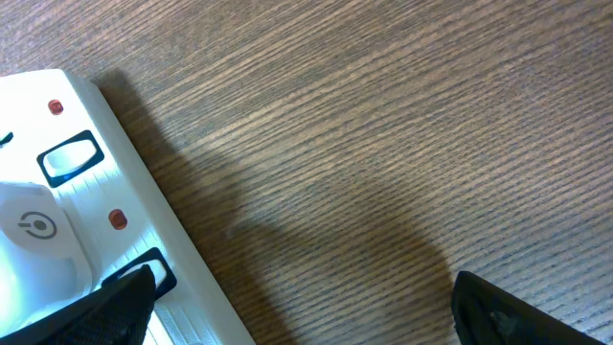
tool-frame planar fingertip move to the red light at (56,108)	4 inches to the left; 2 inches up
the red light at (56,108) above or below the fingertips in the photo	above
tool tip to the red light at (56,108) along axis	2 inches
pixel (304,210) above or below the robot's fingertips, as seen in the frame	above
